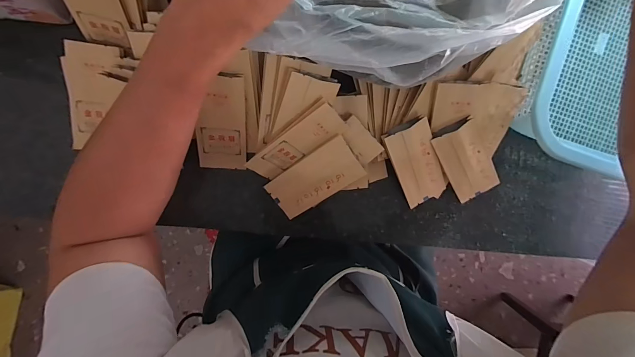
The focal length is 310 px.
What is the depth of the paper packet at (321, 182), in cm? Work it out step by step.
Edge pixels: (278, 205), (353, 154)
Physical span ~ 10.4 cm
Apparent span = sqrt((353 - 278)**2 + (205 - 154)**2) = 91 px
Distance = focal length * physical span / apparent span = 310 * 10.4 / 91 = 35.4 cm
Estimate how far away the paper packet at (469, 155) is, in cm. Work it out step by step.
Edge pixels: (451, 131), (482, 193)
Physical span ~ 8.2 cm
Apparent span = sqrt((482 - 451)**2 + (193 - 131)**2) = 69 px
Distance = focal length * physical span / apparent span = 310 * 8.2 / 69 = 36.8 cm
